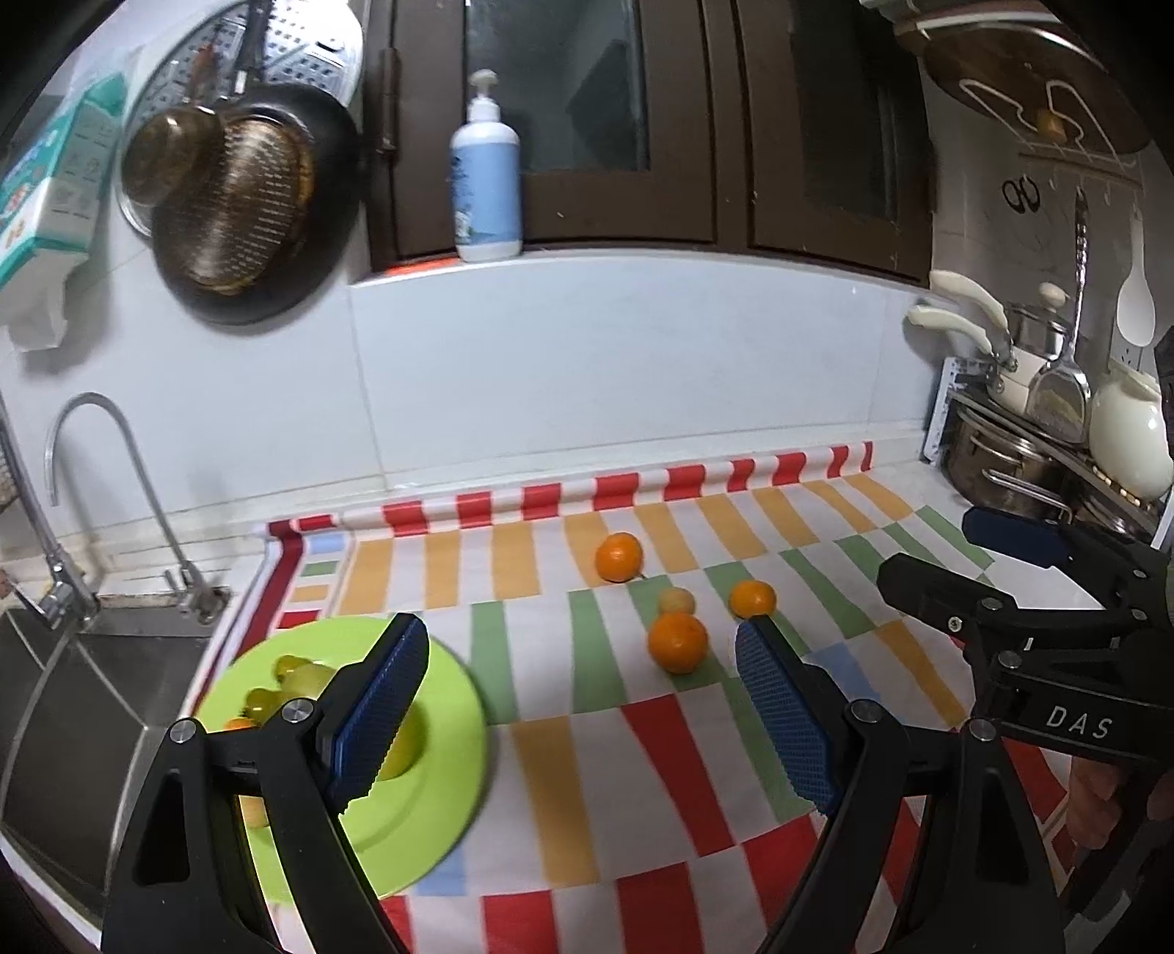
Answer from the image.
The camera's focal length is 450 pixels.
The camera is 9.8in above the countertop.
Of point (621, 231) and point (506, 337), point (506, 337) is lower.
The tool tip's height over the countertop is 6.0in.
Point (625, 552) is 1.2in above the countertop.
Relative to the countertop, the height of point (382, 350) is 7.2in.
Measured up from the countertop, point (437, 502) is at 1.4in.
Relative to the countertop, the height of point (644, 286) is 8.5in.
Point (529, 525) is 0.0in above the countertop.
